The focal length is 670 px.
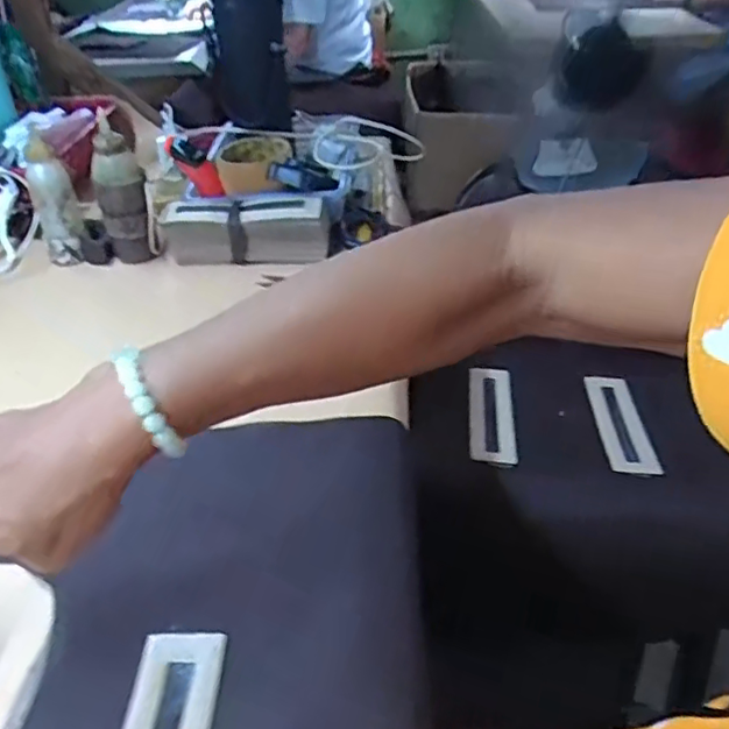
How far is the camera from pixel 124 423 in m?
0.27

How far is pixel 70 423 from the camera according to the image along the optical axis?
0.27 metres

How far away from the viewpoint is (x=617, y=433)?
61.5cm

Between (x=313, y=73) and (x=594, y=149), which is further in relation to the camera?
(x=313, y=73)

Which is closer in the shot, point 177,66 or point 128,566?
point 128,566

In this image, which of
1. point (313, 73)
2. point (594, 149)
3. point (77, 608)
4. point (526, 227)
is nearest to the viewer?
point (526, 227)

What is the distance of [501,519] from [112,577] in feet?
1.24

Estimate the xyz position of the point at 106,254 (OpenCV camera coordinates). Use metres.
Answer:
(-0.268, -0.114, 0.701)

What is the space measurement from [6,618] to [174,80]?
5.167 feet

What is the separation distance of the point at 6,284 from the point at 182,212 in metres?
0.19

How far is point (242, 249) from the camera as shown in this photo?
66.9 centimetres

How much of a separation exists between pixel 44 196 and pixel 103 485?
0.50m

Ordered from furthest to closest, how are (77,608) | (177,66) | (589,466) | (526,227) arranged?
(177,66), (589,466), (77,608), (526,227)

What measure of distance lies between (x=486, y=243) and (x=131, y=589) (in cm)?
27.3

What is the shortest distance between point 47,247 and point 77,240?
0.05 metres

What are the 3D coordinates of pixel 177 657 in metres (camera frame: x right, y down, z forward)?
(-0.099, 0.155, 0.357)

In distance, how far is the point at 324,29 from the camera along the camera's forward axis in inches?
71.65

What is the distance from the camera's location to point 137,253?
69.2 centimetres

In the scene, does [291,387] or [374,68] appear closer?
[291,387]

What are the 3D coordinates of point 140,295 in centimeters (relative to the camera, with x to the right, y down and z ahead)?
(-21.9, -6.8, 65.7)

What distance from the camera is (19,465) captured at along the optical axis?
273 millimetres

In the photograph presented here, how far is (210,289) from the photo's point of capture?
2.156 ft

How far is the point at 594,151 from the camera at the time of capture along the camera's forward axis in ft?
2.90
